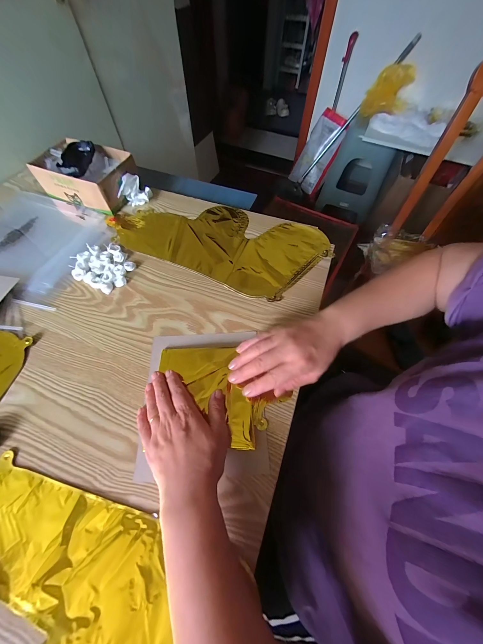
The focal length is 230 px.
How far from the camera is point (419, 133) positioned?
4.396 ft

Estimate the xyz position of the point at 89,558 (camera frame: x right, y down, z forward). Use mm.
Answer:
(-159, 247, 240)

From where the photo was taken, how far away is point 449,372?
0.668 feet

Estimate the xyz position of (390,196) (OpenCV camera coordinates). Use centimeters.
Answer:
(93.2, -78.7, 144.2)

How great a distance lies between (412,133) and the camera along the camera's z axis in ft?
4.408

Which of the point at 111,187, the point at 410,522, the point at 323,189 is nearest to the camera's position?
the point at 410,522

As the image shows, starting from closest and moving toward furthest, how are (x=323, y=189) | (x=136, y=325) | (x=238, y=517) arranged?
(x=238, y=517) → (x=136, y=325) → (x=323, y=189)

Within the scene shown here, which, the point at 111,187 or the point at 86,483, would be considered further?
the point at 111,187

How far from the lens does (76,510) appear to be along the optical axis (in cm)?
25.9

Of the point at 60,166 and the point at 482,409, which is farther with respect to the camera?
the point at 60,166

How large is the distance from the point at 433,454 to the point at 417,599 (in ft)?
0.285

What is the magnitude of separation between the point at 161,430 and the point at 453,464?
0.263 metres

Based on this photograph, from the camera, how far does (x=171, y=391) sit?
0.294 metres

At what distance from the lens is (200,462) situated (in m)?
0.232

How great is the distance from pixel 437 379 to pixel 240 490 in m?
0.238

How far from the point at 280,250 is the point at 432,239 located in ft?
2.275

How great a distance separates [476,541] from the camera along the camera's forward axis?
0.140 metres

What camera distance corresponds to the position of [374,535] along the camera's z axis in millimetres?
183

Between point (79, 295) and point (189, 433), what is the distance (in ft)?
1.072

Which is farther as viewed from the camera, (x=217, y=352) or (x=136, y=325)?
(x=136, y=325)

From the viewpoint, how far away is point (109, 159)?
0.514m

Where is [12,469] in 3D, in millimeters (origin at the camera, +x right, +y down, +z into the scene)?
(-277, 179, 279)

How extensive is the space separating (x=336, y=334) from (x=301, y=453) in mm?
211
